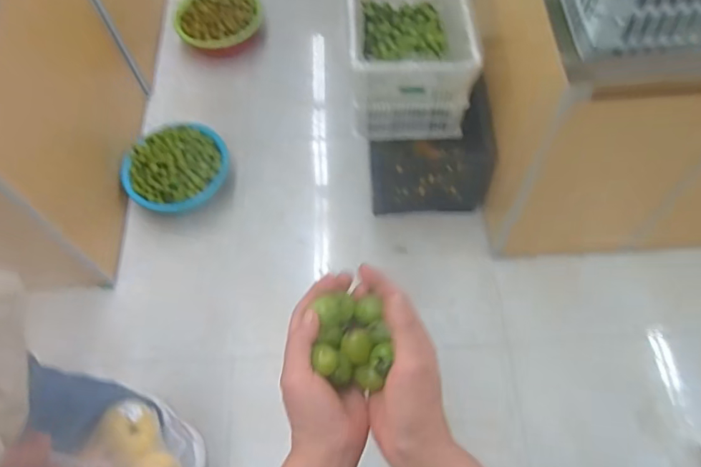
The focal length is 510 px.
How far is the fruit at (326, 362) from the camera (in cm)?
40.4
